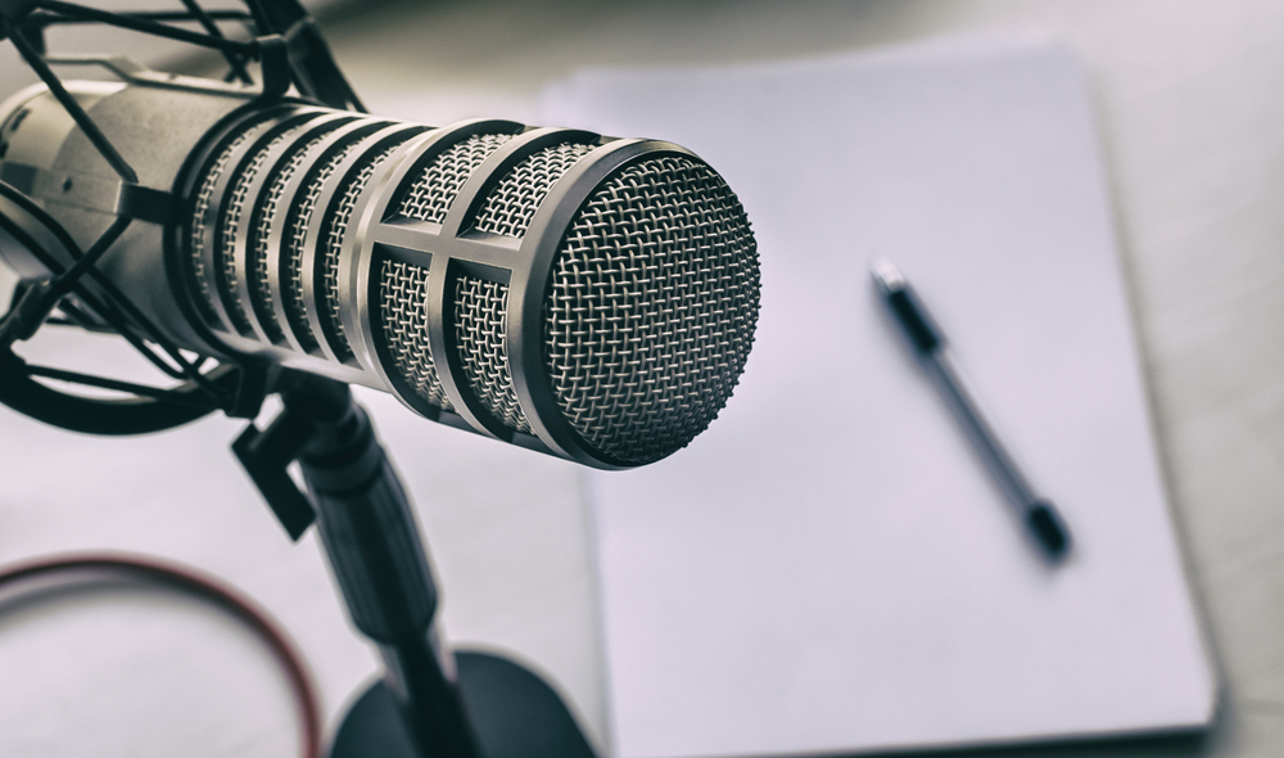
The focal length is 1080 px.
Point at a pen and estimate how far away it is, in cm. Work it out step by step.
Pixel: (967, 410)
Edges: (875, 261), (1062, 556)
Size in the image = √((1062 - 875)² + (556 - 261)²) = 349 px
Real size ≈ 13.0 cm
Distance from the camera = focal length × real size / size in the image = 1080 × 13.0 / 349 = 40.2 cm
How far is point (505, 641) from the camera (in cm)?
39.3
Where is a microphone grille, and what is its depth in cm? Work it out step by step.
Pixel: (652, 307)
Edges: (622, 461), (681, 158)
Size in the image = √((681 - 622)² + (461 - 158)²) = 309 px
Real size ≈ 4.9 cm
Distance from the camera = focal length × real size / size in the image = 1080 × 4.9 / 309 = 17.1 cm
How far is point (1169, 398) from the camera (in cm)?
41.4
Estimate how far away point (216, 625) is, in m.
0.381
